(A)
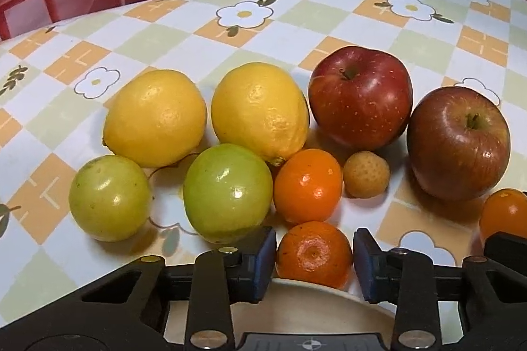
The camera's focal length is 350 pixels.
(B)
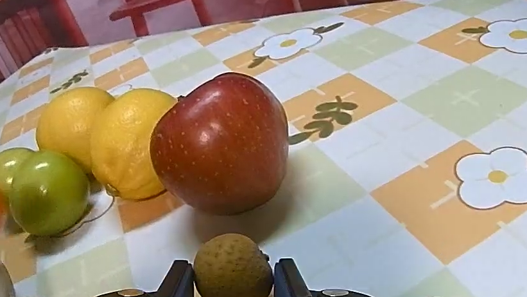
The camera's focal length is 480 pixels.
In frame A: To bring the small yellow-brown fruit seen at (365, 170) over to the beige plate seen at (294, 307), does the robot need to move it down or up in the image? down
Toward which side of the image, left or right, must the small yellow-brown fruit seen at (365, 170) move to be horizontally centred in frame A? left
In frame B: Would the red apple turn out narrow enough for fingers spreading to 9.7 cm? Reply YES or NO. YES
